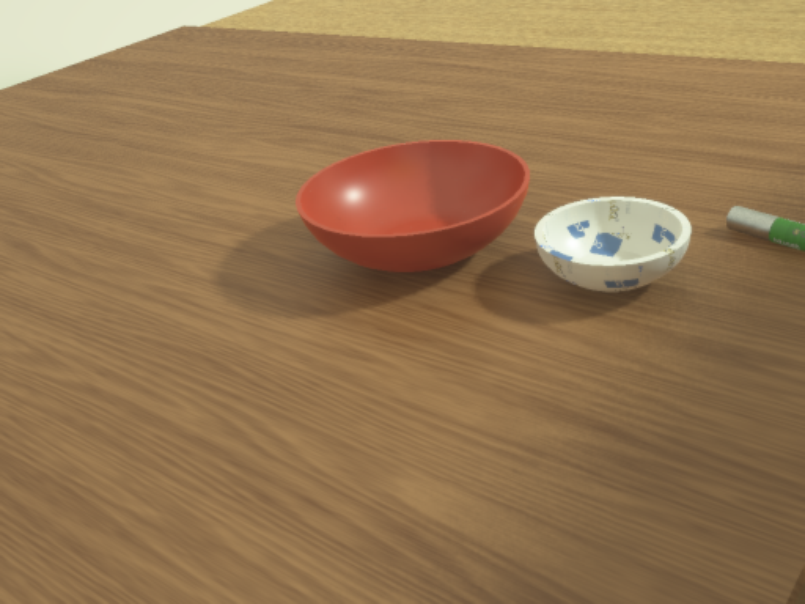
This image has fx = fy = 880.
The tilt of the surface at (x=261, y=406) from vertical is 90°.
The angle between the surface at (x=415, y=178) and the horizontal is 52°.
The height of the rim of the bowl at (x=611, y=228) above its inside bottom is 1 inch.
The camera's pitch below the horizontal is 30°.
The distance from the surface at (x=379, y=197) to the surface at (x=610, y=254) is 6 inches.
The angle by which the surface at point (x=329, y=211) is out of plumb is 37°.
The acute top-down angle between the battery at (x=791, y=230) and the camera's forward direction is 35°.
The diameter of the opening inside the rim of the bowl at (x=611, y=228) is 3 inches.
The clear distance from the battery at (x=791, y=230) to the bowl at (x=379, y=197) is 5 inches.
